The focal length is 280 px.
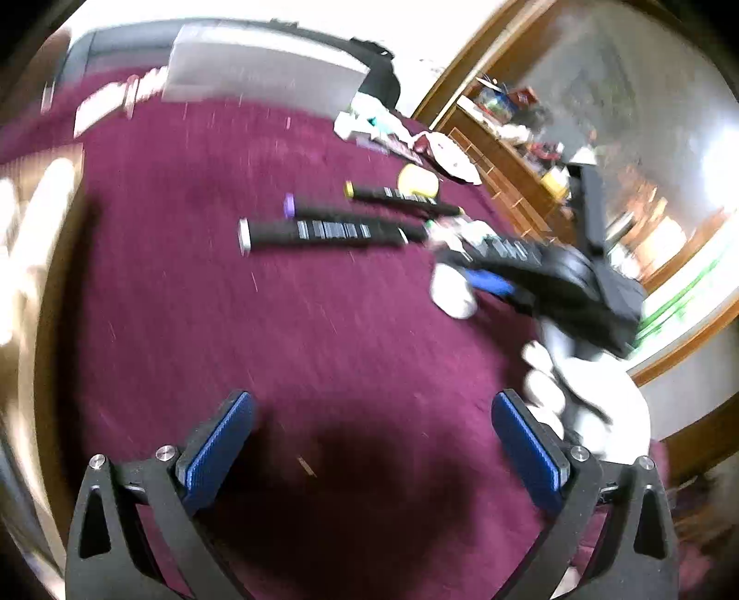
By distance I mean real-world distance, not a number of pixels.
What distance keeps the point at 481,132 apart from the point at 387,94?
0.571 meters

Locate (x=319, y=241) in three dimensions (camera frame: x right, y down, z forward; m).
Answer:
(-0.038, -0.053, 0.203)

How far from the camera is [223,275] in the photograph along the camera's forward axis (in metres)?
0.158

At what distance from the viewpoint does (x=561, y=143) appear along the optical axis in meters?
0.874

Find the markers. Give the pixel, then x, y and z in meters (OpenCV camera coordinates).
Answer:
(324,231), at (-0.035, -0.061, 0.203)

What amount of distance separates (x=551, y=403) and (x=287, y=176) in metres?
0.283

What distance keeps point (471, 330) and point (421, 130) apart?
0.534 m

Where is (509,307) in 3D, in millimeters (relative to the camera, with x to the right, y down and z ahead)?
(166, -6, 311)

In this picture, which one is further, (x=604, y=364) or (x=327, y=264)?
(x=327, y=264)

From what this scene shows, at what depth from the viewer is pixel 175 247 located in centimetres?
14.9

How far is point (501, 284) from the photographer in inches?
9.35

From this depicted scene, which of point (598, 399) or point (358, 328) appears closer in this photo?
point (598, 399)

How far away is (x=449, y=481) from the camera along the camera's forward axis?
157mm

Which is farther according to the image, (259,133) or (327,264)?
(259,133)

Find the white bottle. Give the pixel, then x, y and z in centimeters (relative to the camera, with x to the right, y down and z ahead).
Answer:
(451, 289), at (6.9, -2.0, 23.6)

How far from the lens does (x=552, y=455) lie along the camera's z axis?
0.212 ft

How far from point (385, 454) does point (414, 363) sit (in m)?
0.069

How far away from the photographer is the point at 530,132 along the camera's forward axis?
907 millimetres

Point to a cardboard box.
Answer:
[28,222]

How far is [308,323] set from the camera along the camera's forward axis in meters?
0.172
